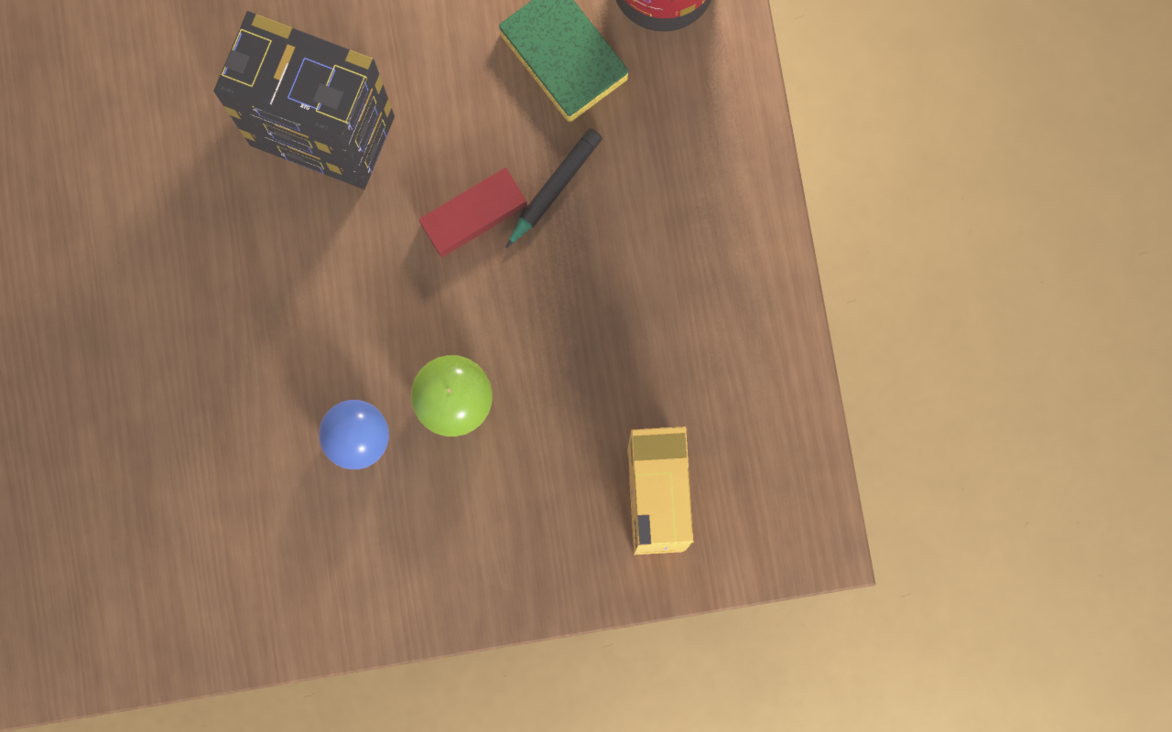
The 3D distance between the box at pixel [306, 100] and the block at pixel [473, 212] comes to 0.21 metres.
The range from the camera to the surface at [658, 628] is 2.56 metres.
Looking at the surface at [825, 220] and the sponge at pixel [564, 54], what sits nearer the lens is the sponge at pixel [564, 54].
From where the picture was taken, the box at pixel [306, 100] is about 1.68 metres away.
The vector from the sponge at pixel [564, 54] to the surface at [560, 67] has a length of 0.01 metres.
